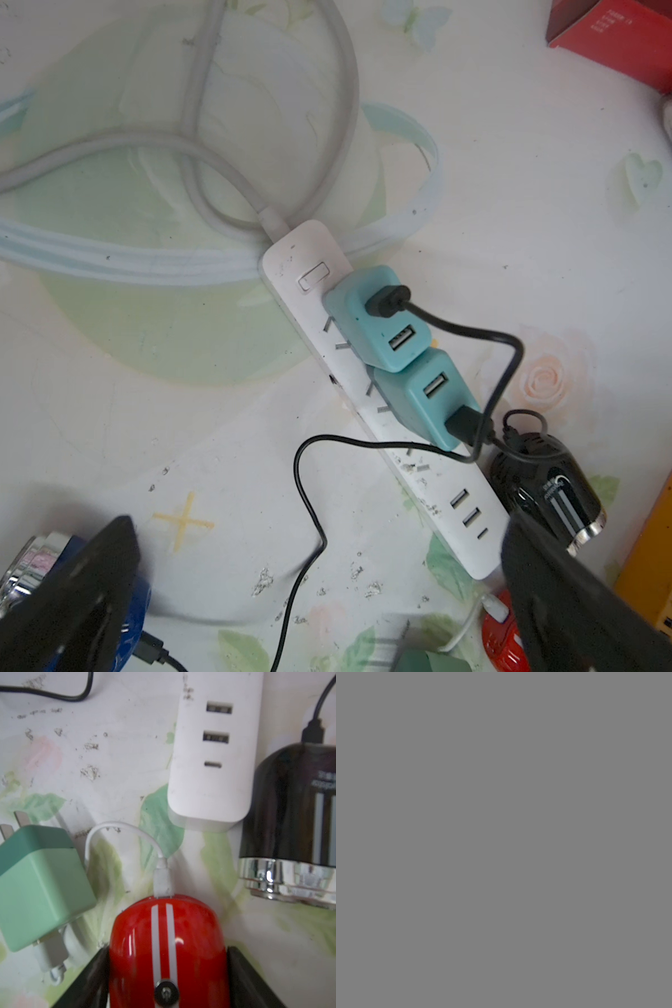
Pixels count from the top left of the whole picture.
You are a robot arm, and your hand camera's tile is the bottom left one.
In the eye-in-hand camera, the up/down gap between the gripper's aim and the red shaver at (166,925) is 2.8 cm up.
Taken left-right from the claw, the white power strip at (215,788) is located 2.2 cm to the right.
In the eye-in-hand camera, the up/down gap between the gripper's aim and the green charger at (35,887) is 3.2 cm up.
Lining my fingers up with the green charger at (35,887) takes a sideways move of 6.5 cm to the left.
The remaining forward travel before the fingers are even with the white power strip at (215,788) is 3.1 cm.
